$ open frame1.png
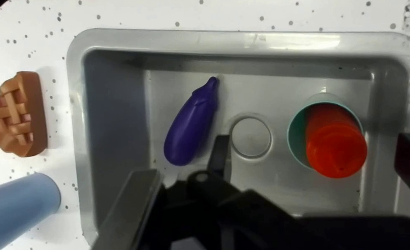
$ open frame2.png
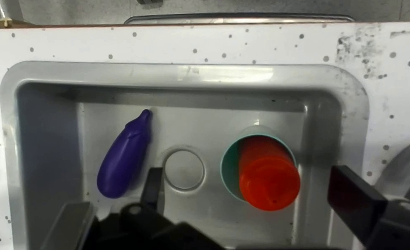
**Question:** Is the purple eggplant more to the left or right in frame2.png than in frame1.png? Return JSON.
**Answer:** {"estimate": "left"}

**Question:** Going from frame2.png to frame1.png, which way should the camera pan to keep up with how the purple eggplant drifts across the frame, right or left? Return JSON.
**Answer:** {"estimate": "right"}

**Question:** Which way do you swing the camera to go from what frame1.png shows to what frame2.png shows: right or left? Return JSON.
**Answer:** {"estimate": "right"}

